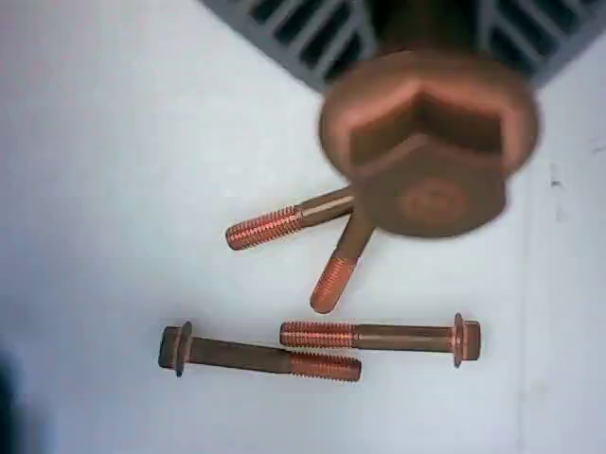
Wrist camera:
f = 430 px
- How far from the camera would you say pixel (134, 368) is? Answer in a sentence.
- The distance from the camera to pixel (134, 368) is 11.3 inches.
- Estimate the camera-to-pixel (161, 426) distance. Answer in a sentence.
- Pixel (161, 426) has a depth from the camera of 11.0 inches.
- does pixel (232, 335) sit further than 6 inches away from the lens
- yep
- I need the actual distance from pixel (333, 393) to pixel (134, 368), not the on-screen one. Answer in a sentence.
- Measured point to point, pixel (333, 393) and pixel (134, 368) are 5.3 inches apart.
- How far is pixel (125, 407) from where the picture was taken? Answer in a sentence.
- In camera coordinates, pixel (125, 407) has a depth of 11.0 inches.
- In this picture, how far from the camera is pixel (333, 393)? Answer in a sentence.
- Pixel (333, 393) sits 11.4 inches from the camera.
